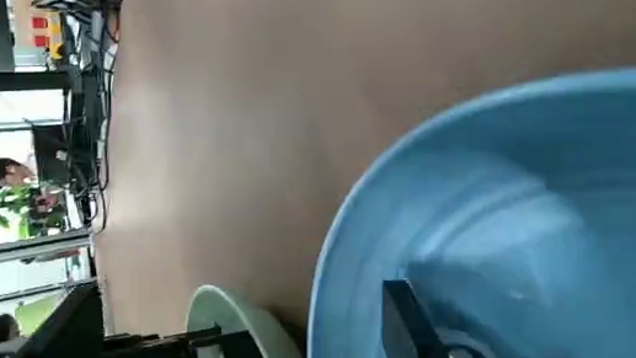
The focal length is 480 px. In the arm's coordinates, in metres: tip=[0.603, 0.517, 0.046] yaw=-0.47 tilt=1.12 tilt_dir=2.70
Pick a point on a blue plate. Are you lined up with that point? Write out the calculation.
Blue plate: at (514, 207)
Spot straight below the gripper: (369, 270)
Gap right in the picture ~ 0.062 m
Gap up in the picture ~ 0.042 m
Picture right, in the arm's axes = (cos(yaw), sin(yaw)) = (cos(-0.47), sin(-0.47)) = (0.892, -0.453)
Picture up, in the arm's axes = (-sin(yaw), cos(yaw)) = (0.453, 0.892)
Move = gap right * picture right + gap up * picture up = 0.062 * (0.892, -0.453) + 0.042 * (0.453, 0.892) = (0.074, 0.009) m
New position = tip + move = (0.603, 0.517) + (0.074, 0.009) = (0.677, 0.526) m
Distance to move = sqrt(0.074**2 + 0.009**2) = 0.075 m
Lined up (within 0.02 m)? 0.075 >= 0.02, so no
